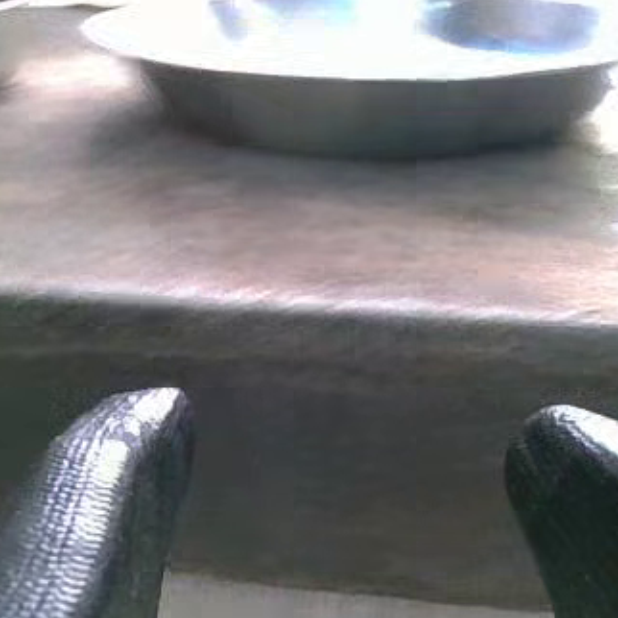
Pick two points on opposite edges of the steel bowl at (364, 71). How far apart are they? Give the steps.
Physical span: about 12.8 cm
Opposite edges: (141, 71), (609, 71)
Apparent span = 609 - 141 = 468 px
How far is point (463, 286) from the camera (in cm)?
15.1
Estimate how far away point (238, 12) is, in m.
0.30
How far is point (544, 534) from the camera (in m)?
0.10
